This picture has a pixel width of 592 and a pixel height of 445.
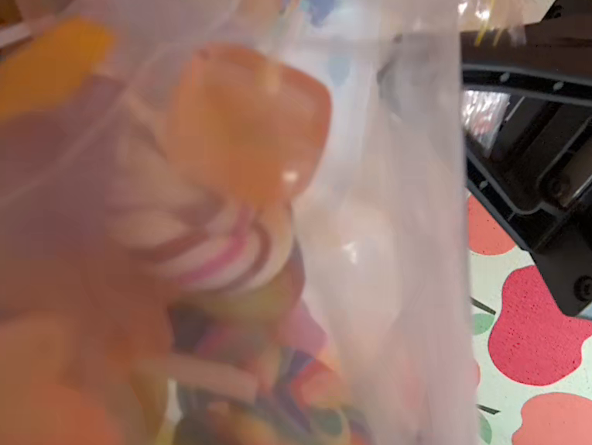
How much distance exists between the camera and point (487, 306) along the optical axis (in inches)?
29.85

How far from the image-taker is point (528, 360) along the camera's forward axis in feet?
2.47

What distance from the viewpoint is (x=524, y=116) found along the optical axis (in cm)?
15.9

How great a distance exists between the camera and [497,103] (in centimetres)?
15.1

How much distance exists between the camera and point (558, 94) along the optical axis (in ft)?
0.47

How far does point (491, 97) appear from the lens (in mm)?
148

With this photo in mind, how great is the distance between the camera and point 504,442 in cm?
82.7
